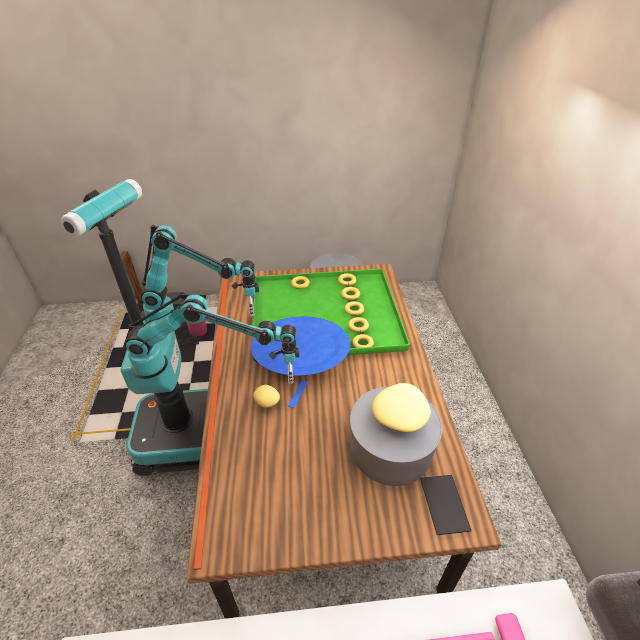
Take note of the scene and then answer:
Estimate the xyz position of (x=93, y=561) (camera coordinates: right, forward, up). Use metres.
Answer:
(-1.195, 2.345, -1.274)

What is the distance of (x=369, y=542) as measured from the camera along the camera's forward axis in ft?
5.547

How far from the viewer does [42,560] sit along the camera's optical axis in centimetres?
234.9

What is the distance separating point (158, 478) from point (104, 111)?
2436mm

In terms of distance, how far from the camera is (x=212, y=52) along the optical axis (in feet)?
9.317

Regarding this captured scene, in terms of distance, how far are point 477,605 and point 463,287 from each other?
7.925 ft

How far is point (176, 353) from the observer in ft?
7.872

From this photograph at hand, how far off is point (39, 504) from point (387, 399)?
2181mm

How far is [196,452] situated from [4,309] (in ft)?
6.896

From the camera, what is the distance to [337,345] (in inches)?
95.20

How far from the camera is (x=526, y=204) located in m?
2.588

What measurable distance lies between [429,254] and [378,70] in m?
1.617

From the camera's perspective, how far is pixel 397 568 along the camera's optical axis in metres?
2.317

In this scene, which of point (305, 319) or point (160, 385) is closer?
point (160, 385)

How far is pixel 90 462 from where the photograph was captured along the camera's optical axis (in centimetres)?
278.4

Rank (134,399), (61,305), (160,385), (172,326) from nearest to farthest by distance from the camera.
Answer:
(172,326), (160,385), (134,399), (61,305)

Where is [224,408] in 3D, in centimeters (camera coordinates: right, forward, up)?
(-46.6, 216.9, -43.2)

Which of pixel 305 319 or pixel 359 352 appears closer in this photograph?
pixel 359 352

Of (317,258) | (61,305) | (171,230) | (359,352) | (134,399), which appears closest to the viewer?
(171,230)

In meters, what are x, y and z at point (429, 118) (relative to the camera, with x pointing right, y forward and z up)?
(0.800, 3.247, 1.473)

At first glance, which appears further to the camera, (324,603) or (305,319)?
(305,319)

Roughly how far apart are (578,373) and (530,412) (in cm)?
55.7

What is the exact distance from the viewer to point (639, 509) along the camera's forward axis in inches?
74.29
